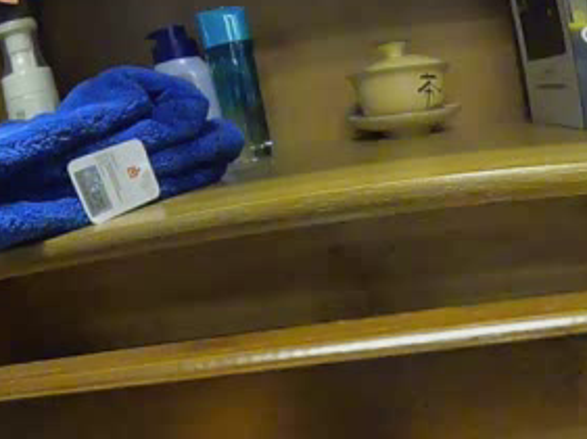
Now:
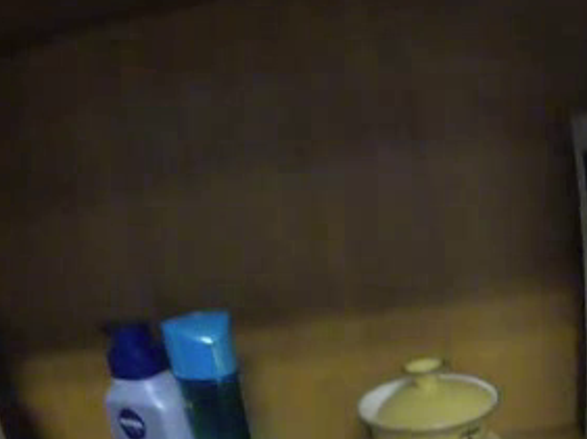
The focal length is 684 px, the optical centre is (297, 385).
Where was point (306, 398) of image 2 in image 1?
[307, 94]
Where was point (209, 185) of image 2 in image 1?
out of view
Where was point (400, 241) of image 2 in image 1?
out of view
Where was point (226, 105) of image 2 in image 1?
out of view
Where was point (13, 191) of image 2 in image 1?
out of view
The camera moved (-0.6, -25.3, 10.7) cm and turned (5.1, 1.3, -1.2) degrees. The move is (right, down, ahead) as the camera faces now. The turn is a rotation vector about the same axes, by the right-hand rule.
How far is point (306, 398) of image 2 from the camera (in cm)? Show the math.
Same point in image 1: (307, 94)
Lens distortion: too large to triangulate
Depth ≈ 49.2 cm
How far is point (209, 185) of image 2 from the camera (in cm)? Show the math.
Same point in image 1: out of view, so can't triangulate
Depth ≈ 44.2 cm
